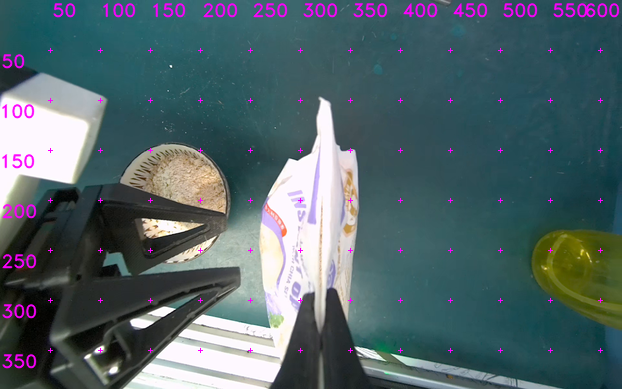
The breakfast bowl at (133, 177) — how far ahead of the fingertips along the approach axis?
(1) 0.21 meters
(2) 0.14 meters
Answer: 2
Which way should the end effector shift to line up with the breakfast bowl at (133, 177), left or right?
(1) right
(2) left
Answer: 2
